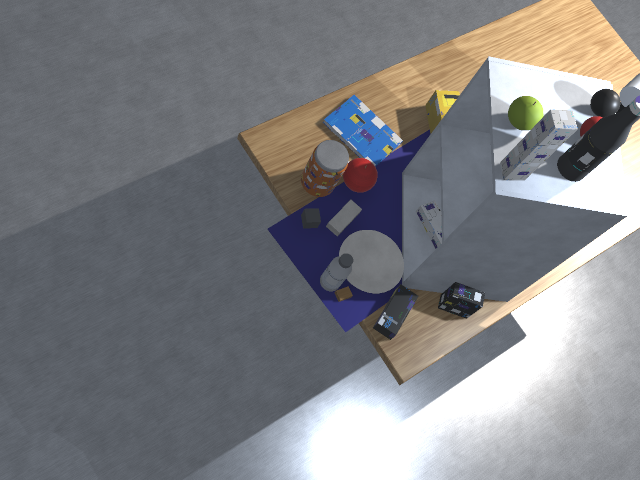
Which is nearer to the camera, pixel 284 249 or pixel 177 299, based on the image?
pixel 284 249

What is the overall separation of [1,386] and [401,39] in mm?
1943

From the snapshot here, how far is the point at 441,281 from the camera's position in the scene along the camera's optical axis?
6.306 ft

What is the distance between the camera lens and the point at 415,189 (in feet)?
6.802

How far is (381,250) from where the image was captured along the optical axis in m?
1.985

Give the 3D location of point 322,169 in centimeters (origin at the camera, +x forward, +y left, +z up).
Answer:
(189.3, -0.6, 16.1)

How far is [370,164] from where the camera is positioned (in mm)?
1992

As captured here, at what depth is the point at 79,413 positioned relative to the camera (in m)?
2.398

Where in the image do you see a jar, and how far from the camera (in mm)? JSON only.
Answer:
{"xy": [325, 168], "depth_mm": 1883}

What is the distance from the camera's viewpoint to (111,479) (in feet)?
7.710

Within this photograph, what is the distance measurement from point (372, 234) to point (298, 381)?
0.797 m

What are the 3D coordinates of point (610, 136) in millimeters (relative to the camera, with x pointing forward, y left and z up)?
(1449, -507, 181)

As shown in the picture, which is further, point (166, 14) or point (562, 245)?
point (166, 14)

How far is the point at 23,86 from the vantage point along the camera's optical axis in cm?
276.3

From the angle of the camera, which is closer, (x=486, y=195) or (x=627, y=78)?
(x=486, y=195)

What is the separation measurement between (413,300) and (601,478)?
1.270m

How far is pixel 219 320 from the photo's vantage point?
2618 mm

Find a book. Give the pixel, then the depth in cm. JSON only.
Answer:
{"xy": [362, 131], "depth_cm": 209.5}

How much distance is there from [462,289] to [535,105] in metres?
0.512
